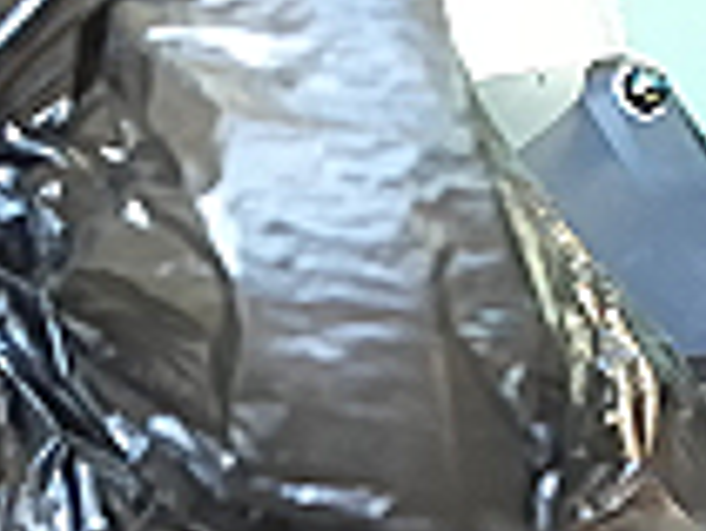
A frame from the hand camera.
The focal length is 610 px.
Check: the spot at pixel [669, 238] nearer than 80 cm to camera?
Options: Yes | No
Yes
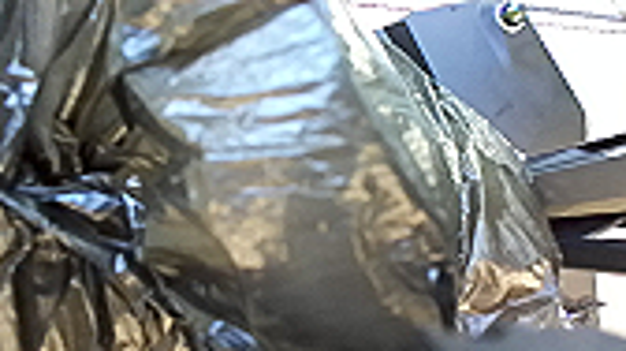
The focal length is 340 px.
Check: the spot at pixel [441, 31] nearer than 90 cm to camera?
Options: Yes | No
Yes
